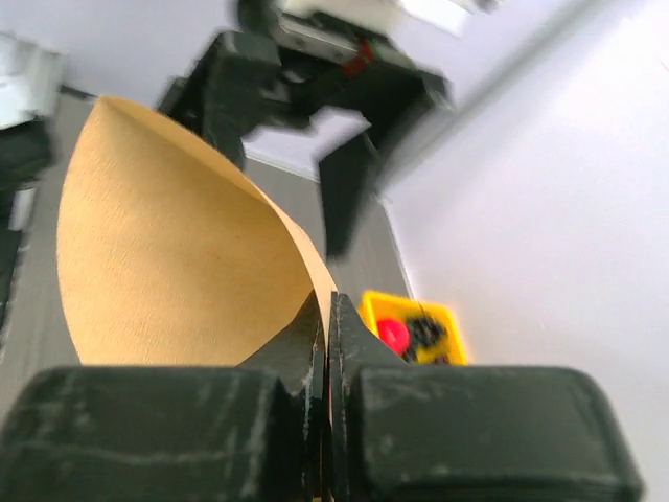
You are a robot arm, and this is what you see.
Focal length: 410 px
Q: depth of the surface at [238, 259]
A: Around 5.9 in.
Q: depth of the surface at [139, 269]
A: Around 5.6 in.
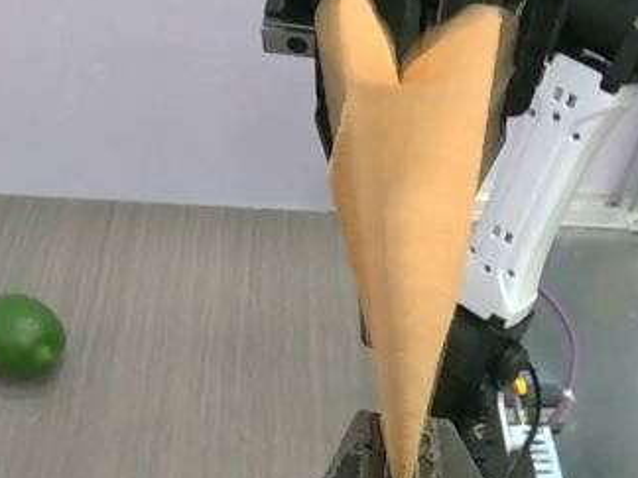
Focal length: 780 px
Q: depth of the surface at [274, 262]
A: Around 32.2 in.
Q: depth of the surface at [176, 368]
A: Around 27.9 in.
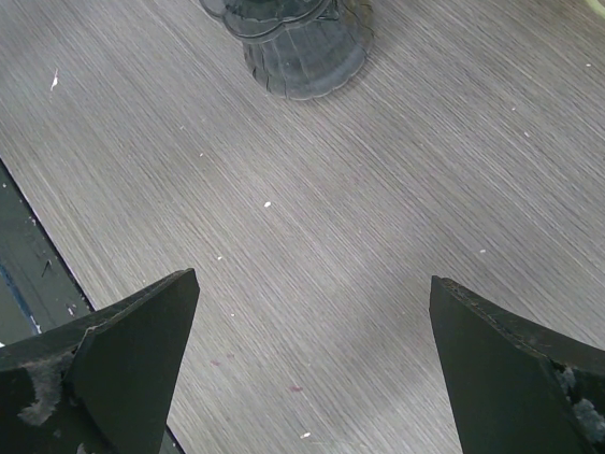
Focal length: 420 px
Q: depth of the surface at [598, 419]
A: Around 2.3 in.
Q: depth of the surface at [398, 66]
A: Around 13.2 in.
